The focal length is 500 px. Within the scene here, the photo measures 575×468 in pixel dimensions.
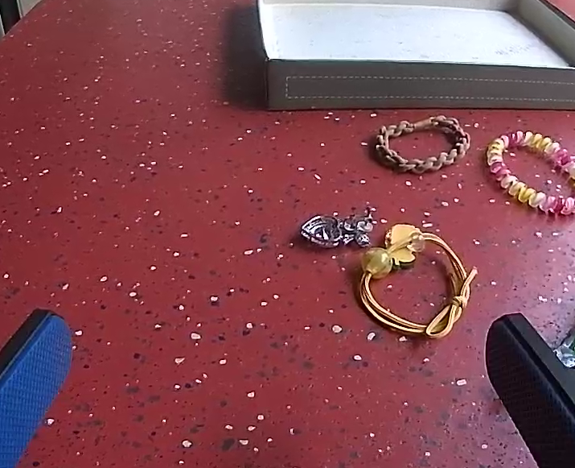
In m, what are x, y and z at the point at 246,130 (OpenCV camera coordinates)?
(-0.025, -0.062, 0.298)

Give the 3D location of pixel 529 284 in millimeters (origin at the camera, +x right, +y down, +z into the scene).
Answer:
(114, 26, 215)

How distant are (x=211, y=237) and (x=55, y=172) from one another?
0.112 m

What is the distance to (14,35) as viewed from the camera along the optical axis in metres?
0.421

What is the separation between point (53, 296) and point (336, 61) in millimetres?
208

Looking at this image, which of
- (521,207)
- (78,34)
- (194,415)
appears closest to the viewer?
(194,415)

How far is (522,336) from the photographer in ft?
0.312

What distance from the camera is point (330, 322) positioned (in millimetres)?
203

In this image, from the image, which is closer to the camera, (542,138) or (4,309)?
(4,309)

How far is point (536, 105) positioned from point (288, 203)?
0.207 meters

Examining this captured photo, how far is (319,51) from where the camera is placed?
371 millimetres

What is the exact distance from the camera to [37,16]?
45.8cm

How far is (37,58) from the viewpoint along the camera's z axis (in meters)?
0.380

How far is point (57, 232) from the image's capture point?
23.6cm

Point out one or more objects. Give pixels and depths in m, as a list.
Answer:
- red counter (110, 185): 0.262 m
- tray (448, 89): 0.307 m

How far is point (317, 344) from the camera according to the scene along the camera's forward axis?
196mm

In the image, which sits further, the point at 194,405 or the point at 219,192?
the point at 219,192

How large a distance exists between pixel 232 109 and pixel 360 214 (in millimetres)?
123
